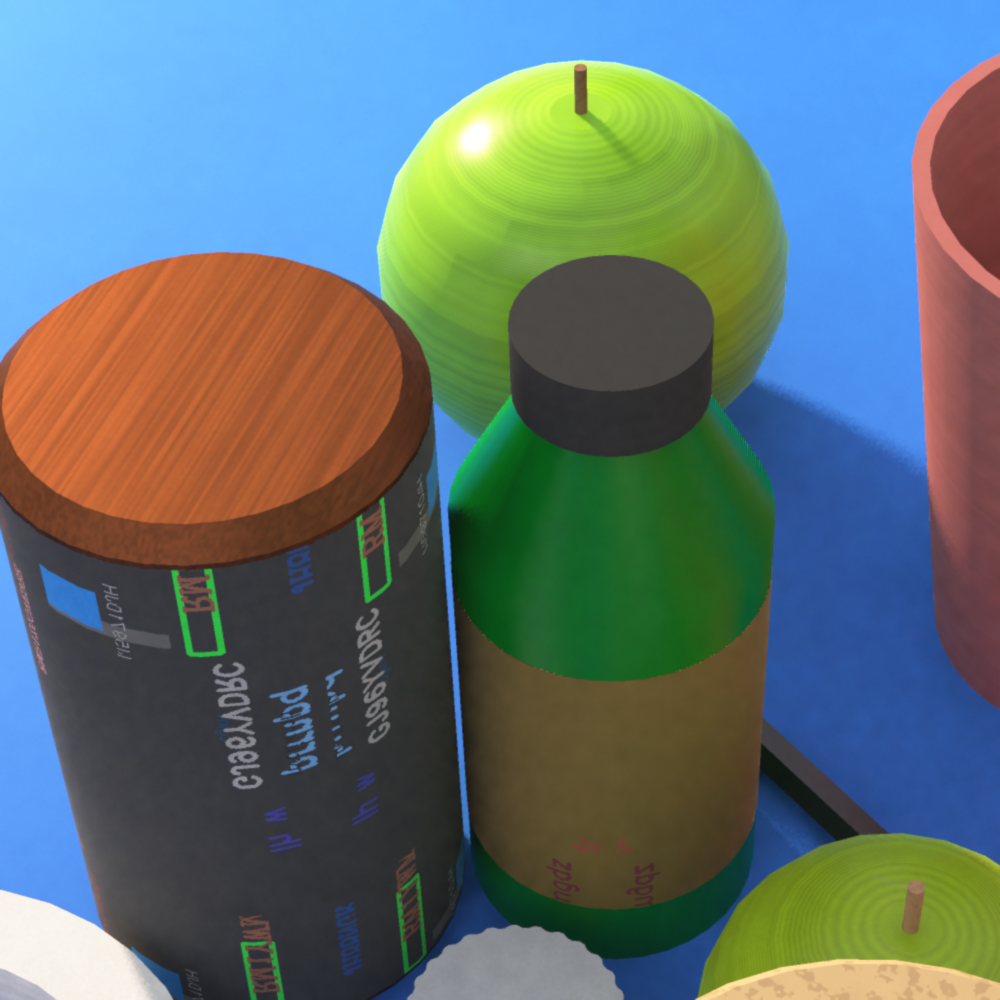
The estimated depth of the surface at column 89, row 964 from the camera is 40.7cm.
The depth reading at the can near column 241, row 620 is 34.9cm.
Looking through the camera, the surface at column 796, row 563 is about 49.7cm away.
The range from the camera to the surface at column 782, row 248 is 49.2cm.
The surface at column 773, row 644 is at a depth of 48.3cm.
